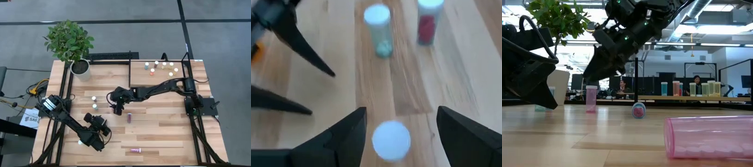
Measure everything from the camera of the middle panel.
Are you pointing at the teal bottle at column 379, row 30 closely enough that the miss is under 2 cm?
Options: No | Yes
No

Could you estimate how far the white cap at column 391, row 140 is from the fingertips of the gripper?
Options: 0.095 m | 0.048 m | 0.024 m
0.024 m

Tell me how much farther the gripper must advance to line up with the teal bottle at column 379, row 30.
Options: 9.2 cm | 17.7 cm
9.2 cm

